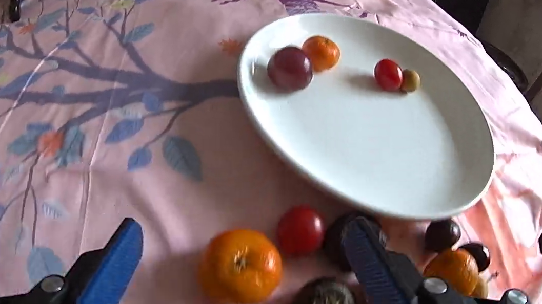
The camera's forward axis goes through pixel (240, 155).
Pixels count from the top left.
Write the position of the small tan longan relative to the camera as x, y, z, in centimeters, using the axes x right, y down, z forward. 17.6, -6.0, 29.3
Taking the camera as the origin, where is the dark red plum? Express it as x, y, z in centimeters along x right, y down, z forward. 3.9, -5.7, 25.6
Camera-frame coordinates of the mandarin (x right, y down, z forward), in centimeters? 7.4, -8.1, 28.8
